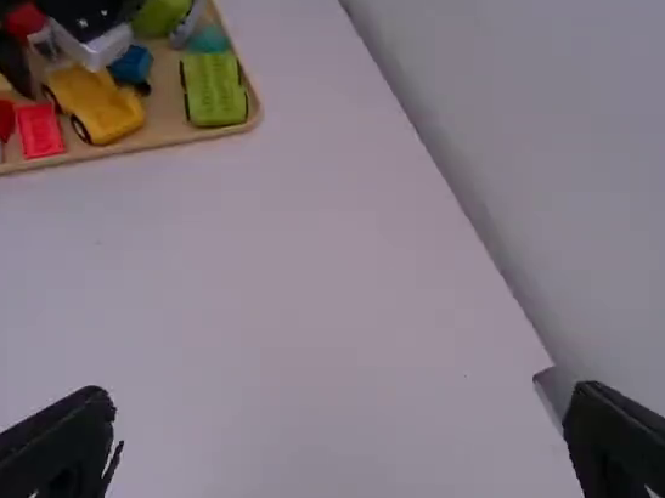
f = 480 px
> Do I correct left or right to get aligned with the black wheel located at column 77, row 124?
Left
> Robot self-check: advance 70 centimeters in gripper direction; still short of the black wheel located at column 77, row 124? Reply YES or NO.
NO
